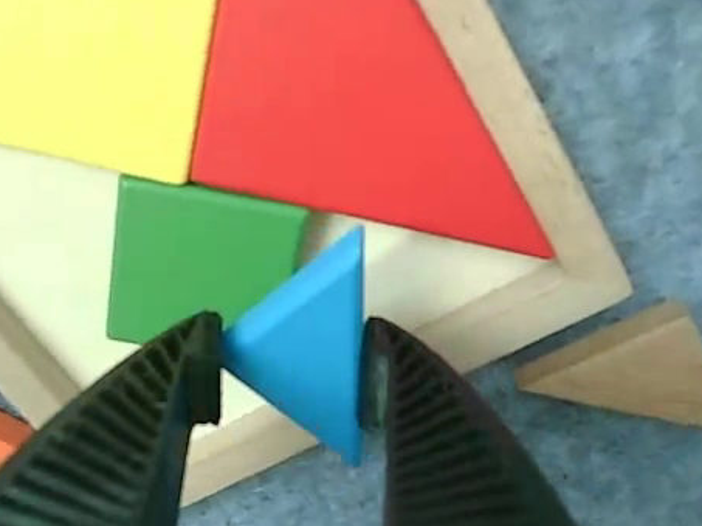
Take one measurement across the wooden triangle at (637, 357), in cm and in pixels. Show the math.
Physical size ~ 2.1 cm
Edges: (627, 412), (648, 308)
Apparent size = sqrt((648 - 627)**2 + (412 - 308)**2) = 106 px
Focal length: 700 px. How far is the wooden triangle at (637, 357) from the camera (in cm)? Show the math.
Distance from the camera = focal length * physical size / apparent size = 700 * 2.1 / 106 = 13.9 cm
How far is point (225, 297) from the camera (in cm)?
13.3
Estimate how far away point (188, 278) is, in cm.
13.2
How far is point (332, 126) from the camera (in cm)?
11.9
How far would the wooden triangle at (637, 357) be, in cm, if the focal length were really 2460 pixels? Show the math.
Distance from the camera = focal length * physical size / apparent size = 2460 * 2.1 / 106 = 48.7 cm
